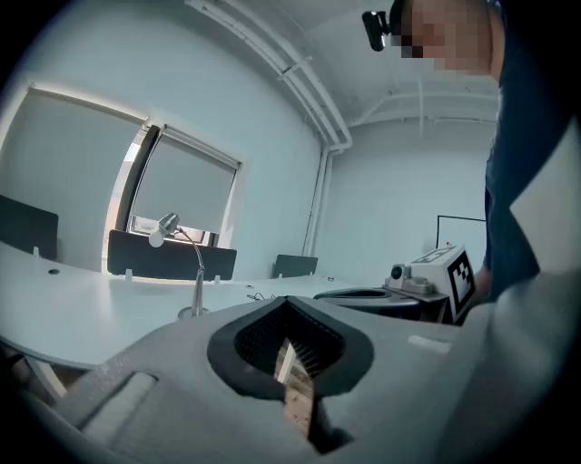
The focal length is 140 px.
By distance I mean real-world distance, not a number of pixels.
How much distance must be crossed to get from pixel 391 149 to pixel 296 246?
1952 millimetres

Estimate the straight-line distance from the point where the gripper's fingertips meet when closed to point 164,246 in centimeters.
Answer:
87.2

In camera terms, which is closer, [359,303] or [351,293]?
[359,303]

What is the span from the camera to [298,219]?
1.676 metres

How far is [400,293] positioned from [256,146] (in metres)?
1.369

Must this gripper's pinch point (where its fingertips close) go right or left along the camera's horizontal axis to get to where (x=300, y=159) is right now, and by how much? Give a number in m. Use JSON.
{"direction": "right", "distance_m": 0.134}

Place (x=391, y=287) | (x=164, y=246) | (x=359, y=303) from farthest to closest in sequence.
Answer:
(x=164, y=246)
(x=391, y=287)
(x=359, y=303)

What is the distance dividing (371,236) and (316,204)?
85.3 centimetres

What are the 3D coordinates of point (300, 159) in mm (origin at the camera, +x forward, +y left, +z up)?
(1605, -129, 890)

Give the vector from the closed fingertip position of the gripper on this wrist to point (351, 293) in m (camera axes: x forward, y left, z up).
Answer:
(0.056, -0.076, -0.031)

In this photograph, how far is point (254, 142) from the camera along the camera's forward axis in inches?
43.09

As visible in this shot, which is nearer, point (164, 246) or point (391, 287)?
point (391, 287)

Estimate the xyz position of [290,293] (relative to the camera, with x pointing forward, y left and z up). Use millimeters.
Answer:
(1007, -10, -488)

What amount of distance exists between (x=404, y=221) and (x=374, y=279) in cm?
79.0

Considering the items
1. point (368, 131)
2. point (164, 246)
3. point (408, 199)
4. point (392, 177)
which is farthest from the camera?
point (368, 131)

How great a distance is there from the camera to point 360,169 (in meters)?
1.791

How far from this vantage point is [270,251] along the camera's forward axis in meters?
1.375

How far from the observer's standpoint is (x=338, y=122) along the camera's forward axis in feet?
4.897

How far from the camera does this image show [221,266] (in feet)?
2.915

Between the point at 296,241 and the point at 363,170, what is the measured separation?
141.7 centimetres

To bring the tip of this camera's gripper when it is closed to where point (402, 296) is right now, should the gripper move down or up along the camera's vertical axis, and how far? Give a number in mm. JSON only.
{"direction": "down", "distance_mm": 19}

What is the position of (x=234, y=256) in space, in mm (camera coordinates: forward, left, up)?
(963, 407, -196)

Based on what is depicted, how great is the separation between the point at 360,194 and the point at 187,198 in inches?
77.82

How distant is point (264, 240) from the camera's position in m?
1.298

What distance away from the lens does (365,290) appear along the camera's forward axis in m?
0.161

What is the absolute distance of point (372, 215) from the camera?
1610mm
